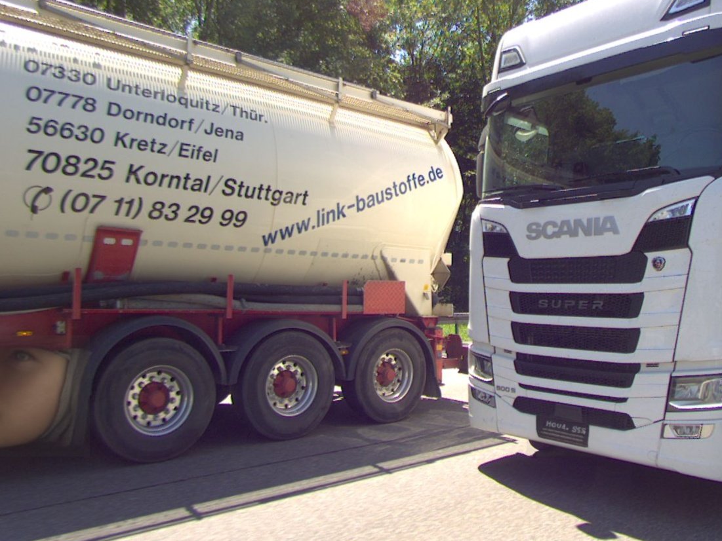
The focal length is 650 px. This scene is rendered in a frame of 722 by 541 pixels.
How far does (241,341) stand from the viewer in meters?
6.67

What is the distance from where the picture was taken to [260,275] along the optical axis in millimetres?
6757

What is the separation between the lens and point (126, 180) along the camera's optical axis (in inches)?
222

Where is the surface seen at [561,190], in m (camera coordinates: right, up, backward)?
(1.66, 0.64, -5.31)

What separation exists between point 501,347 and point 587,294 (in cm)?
98

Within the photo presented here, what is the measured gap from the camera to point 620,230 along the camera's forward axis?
4.70 metres

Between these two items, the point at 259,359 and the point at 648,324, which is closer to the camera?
the point at 648,324

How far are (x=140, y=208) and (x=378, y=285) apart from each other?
2.61 m

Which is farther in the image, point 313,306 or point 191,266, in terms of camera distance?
point 313,306

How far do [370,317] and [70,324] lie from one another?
3.28 meters

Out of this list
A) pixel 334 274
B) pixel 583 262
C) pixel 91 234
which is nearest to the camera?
pixel 583 262

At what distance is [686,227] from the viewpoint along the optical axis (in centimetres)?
428

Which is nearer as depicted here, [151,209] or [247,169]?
[151,209]

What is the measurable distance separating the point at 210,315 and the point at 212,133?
1.60 meters

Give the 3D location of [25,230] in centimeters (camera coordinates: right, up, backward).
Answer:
(-260, 29, -530)

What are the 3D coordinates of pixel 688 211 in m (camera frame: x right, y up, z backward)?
(2.24, 0.39, -4.30)

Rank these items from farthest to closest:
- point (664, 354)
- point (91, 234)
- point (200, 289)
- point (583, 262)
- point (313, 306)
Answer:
point (313, 306)
point (200, 289)
point (91, 234)
point (583, 262)
point (664, 354)

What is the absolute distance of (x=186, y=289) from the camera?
5.92 metres

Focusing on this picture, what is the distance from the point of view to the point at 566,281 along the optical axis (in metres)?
5.16

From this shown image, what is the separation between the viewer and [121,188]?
18.4 ft

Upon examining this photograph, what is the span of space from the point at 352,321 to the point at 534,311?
8.95 feet

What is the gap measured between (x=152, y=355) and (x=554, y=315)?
3.48 meters

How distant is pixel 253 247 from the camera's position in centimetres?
645
